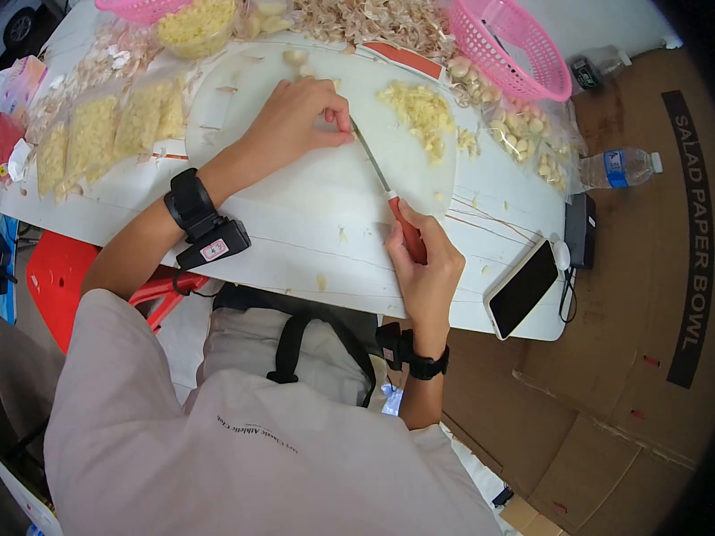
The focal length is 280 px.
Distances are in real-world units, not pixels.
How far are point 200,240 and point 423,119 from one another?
278 mm

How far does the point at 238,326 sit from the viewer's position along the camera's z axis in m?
0.374

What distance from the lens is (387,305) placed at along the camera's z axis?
1.008 feet

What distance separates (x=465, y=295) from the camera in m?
0.335

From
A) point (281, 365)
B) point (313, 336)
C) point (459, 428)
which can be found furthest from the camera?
point (459, 428)

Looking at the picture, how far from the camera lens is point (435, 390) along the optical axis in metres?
0.330

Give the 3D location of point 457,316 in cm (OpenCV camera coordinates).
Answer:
(14.6, 7.0, 37.5)

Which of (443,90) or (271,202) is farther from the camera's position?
(443,90)

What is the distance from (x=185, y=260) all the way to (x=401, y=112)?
0.289 metres

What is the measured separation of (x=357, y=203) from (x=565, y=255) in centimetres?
37.5

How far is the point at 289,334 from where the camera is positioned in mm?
352

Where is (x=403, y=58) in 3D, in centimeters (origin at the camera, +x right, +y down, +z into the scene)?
(7.0, -27.7, 28.4)

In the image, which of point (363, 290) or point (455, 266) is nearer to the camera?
point (455, 266)

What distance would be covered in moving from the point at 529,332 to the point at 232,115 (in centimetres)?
53.7

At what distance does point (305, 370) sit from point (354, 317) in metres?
0.128

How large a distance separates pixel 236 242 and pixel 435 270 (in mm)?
182

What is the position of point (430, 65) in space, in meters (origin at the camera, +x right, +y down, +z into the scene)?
(0.108, -0.274, 0.290)

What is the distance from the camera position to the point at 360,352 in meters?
0.414

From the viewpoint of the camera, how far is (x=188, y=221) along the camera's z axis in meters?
0.196

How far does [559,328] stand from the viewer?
40.6 cm

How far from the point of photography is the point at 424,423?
33.4 centimetres

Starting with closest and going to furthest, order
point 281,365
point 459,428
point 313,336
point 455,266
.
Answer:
1. point 455,266
2. point 281,365
3. point 313,336
4. point 459,428
